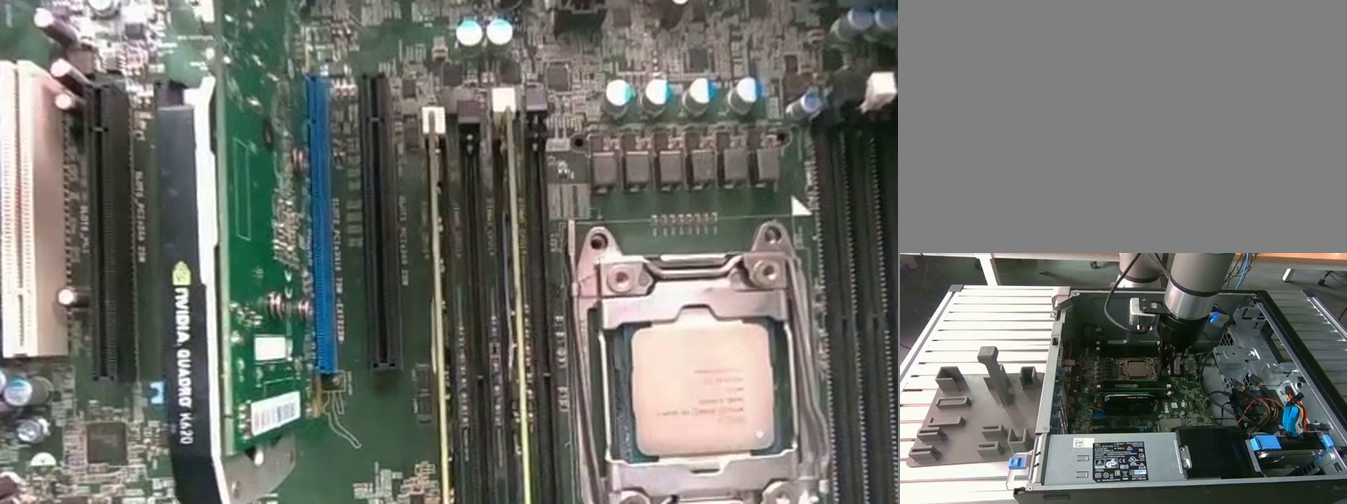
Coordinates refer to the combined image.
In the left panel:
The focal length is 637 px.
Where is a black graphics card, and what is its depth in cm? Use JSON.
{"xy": [189, 300], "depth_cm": 12.6}
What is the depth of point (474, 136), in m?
0.189
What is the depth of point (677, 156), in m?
0.195
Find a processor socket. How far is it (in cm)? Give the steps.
Pixel: (703, 388)
Endpoints: (573, 393), (816, 379)
Size in the image = sqrt((816 - 573)^2 + (393 - 379)^2) = 243 px
True size ≈ 7.6 cm
Distance from the camera = focal length * true size / size in the image = 637 * 7.6 / 243 = 19.9 cm
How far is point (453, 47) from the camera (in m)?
0.201
